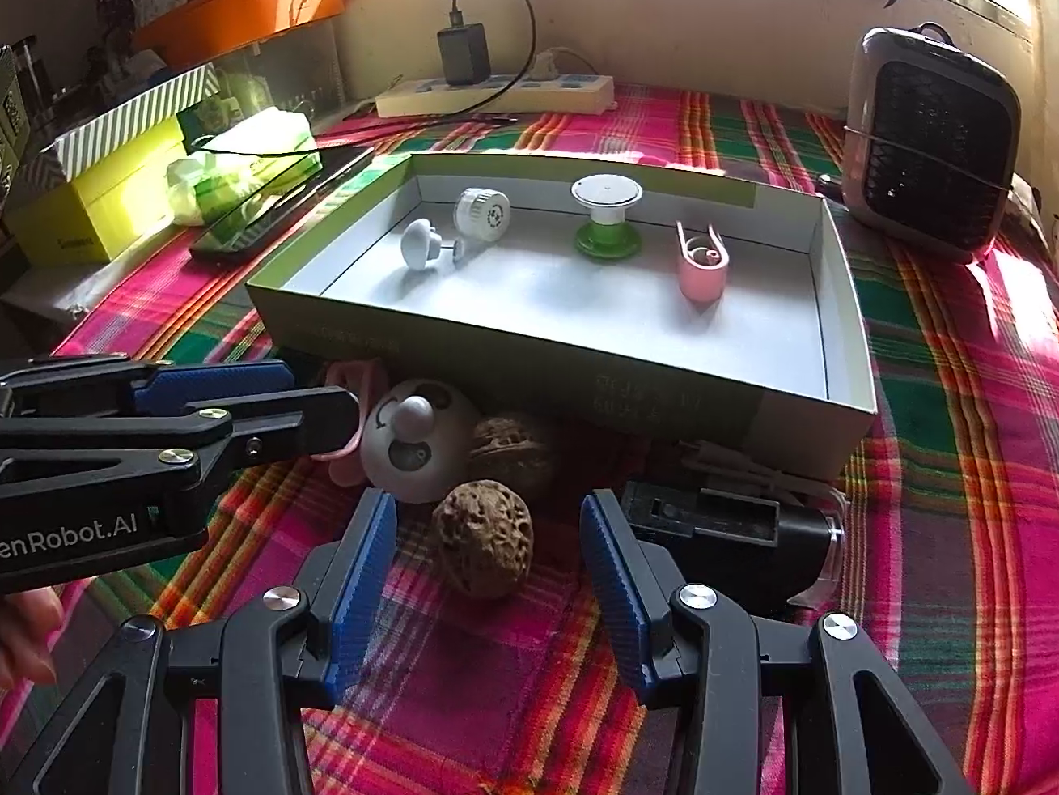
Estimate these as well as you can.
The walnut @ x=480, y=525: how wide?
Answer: About 2.6 cm
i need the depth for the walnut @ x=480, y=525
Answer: About 11.9 cm
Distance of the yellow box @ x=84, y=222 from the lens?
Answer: About 33.8 cm
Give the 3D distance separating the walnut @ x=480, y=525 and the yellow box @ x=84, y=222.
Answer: About 46.7 cm
